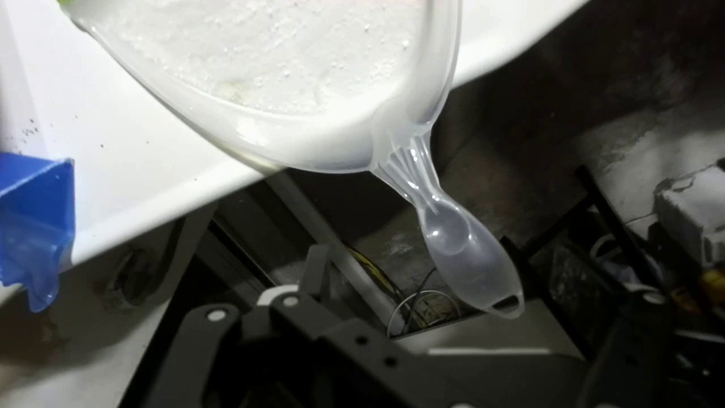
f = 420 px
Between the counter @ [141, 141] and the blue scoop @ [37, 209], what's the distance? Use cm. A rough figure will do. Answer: Around 8 centimetres, point to point.
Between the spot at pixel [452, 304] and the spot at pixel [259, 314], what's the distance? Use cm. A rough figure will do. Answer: Around 160 centimetres, point to point.
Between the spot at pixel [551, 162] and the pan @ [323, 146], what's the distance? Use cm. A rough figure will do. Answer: Around 121 centimetres, point to point.
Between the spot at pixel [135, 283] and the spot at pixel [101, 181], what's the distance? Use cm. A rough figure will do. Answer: Around 57 centimetres, point to point.
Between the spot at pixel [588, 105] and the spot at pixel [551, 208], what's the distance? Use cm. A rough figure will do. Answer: Around 36 centimetres, point to point.
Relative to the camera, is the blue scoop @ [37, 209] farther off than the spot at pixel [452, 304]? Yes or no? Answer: No.
